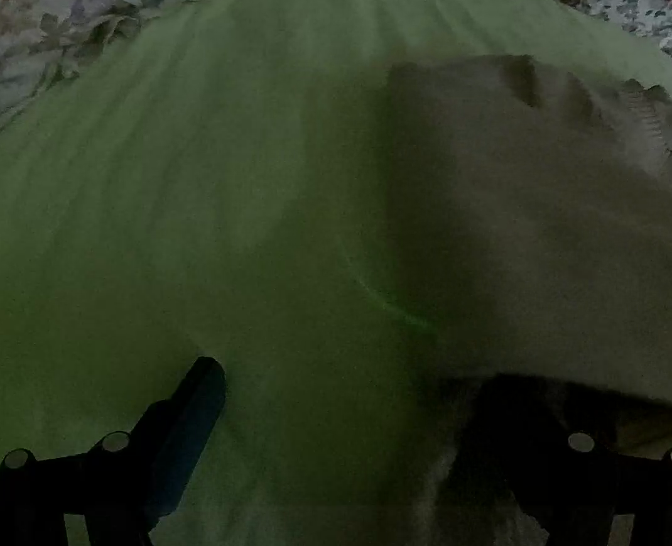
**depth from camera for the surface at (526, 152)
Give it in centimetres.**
16.2 cm

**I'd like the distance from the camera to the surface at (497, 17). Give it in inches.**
9.7 in

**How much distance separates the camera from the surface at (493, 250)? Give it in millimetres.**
136 mm

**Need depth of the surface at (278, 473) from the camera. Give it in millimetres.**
107 mm

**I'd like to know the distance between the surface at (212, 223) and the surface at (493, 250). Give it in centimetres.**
10.9 cm

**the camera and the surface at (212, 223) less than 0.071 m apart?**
No

